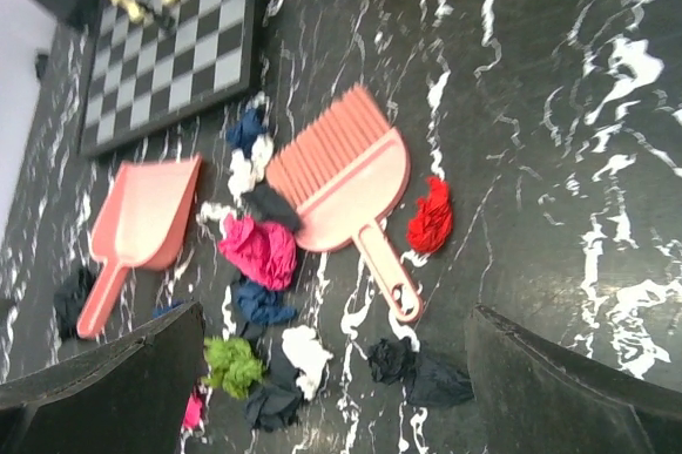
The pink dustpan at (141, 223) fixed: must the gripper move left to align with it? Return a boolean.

True

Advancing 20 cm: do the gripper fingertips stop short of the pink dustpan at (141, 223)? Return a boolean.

True

